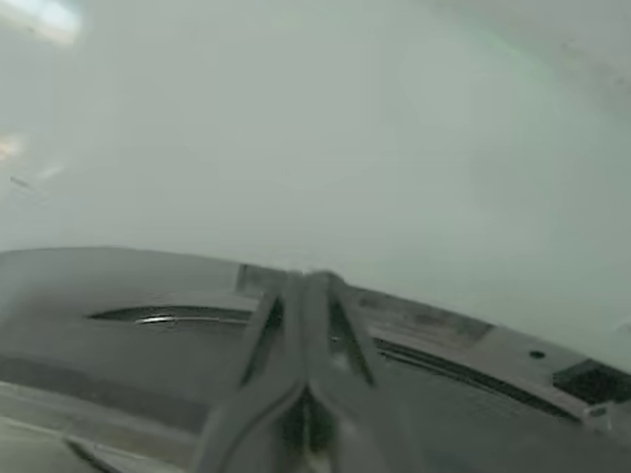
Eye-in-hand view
In camera coordinates, the point at (28, 237) has a depth of twenty centimetres.
Of the point at (518, 246) and the point at (492, 34), the one nearer the lens is the point at (492, 34).
Seen from the camera, the point at (475, 20) lies at a depth of ten centimetres.
In this image, the depth of the point at (567, 317) is roughly fifteen centimetres.
The point at (271, 57) lies at roughly eleven centimetres from the camera.
